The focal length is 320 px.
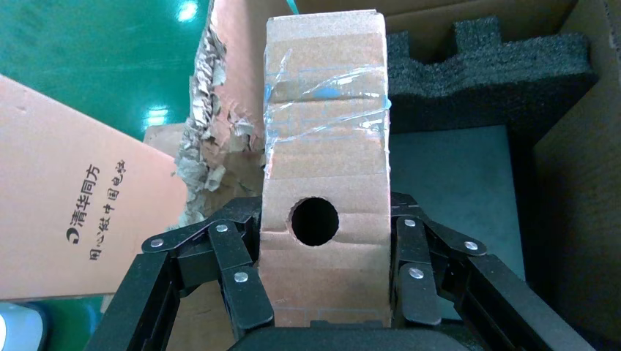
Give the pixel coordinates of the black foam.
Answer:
(483,73)

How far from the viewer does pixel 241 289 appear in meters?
0.087

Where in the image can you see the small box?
(326,169)
